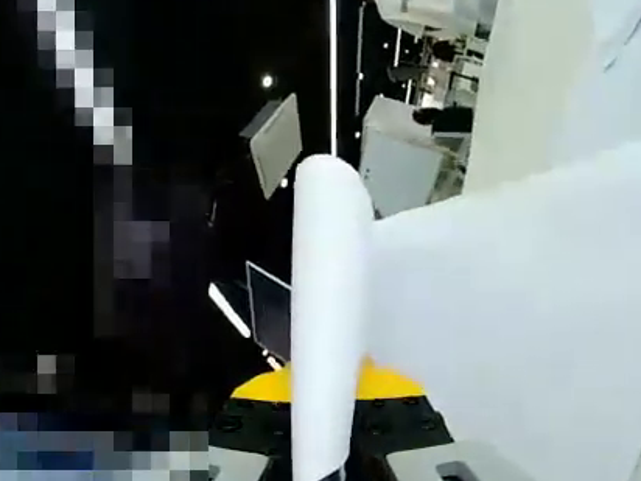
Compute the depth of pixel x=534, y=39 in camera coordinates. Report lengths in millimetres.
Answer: 261 mm
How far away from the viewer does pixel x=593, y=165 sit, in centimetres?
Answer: 11.4 cm
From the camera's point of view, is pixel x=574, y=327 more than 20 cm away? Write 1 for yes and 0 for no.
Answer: 0
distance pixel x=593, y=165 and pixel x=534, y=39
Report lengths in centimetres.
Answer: 26.7 cm
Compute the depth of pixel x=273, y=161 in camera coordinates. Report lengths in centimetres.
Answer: 344.5 cm
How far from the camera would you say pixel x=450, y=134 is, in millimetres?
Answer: 2541 mm
